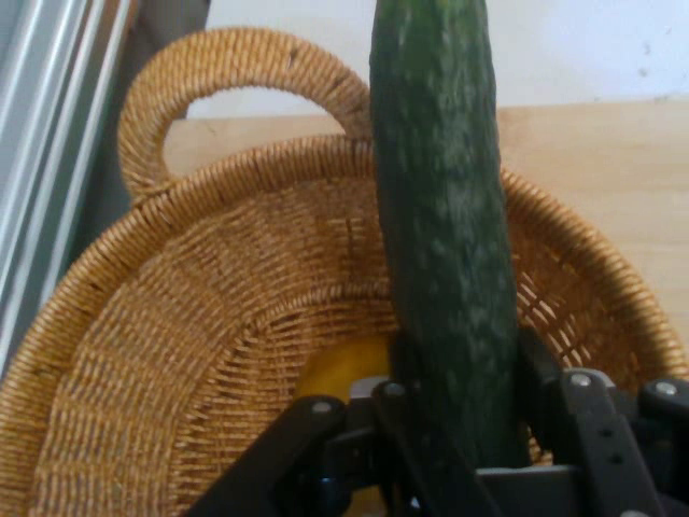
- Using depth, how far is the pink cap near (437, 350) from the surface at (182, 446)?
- No pink cap visible.
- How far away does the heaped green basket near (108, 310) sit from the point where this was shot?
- Can't see any heaped green basket.
- Point to the basket.
- (184, 357)
- Which has more distance from the camera: the surface at (433, 91) or the surface at (244, 437)?
- The surface at (244, 437).
